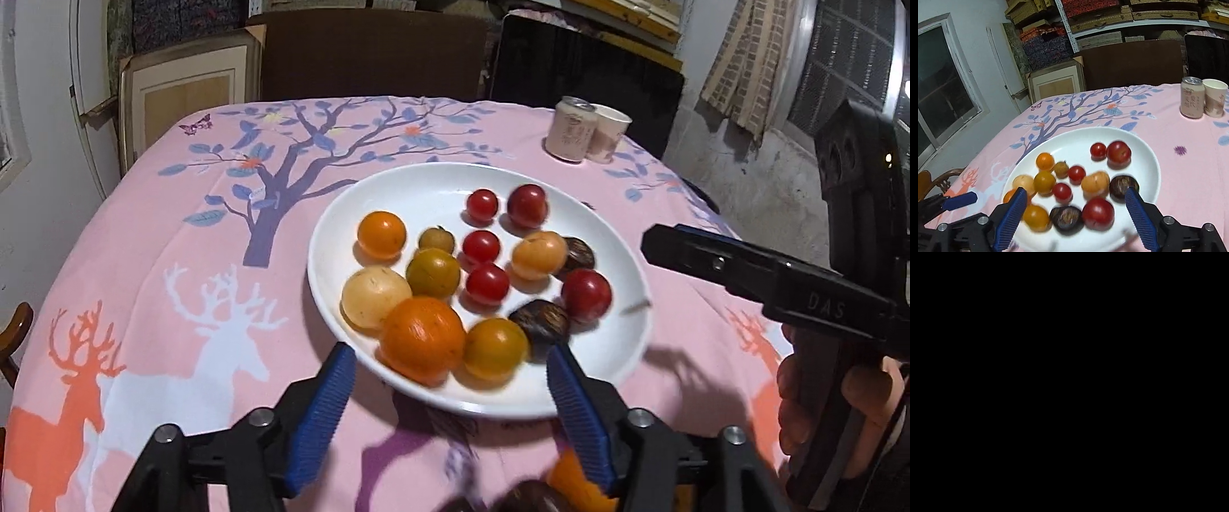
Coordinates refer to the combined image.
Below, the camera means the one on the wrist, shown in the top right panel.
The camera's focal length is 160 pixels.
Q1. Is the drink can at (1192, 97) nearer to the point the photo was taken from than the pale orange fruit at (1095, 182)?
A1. no

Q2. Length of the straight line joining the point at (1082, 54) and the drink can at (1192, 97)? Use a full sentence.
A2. Measured point to point, the point at (1082, 54) and the drink can at (1192, 97) are 115.2 centimetres apart.

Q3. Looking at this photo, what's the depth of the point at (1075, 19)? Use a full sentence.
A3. The camera is separated from the point at (1075, 19) by 111.1 centimetres.

